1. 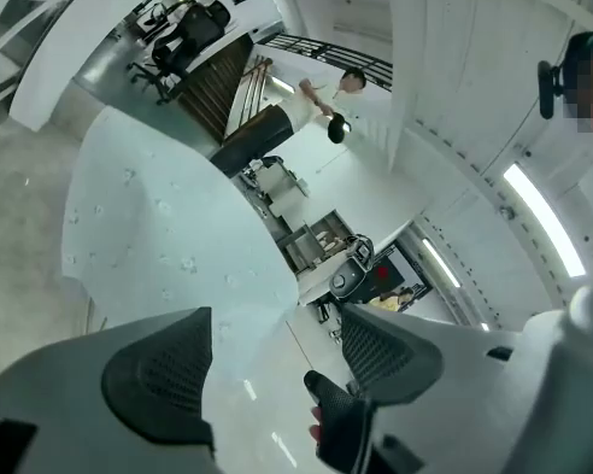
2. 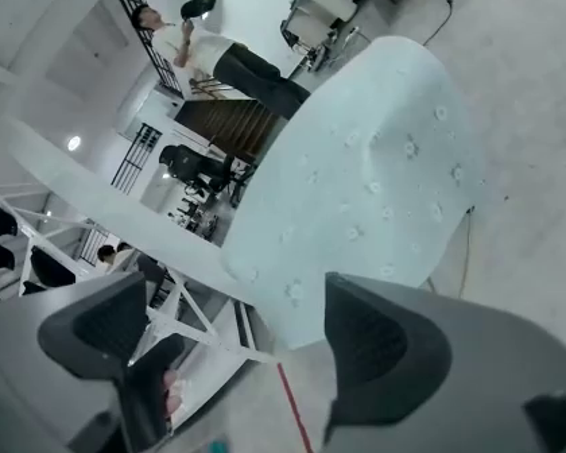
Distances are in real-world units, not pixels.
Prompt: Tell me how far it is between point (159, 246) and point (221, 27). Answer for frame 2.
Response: Around 4.86m.

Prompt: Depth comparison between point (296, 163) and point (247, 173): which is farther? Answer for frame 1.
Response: Point (296, 163).

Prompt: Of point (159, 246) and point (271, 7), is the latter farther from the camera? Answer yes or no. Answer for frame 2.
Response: yes

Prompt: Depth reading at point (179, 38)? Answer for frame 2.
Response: About 0.91m.

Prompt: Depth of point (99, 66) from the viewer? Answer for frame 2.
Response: It's about 3.47m away.

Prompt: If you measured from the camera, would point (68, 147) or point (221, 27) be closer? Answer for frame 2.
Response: Going with point (221, 27).

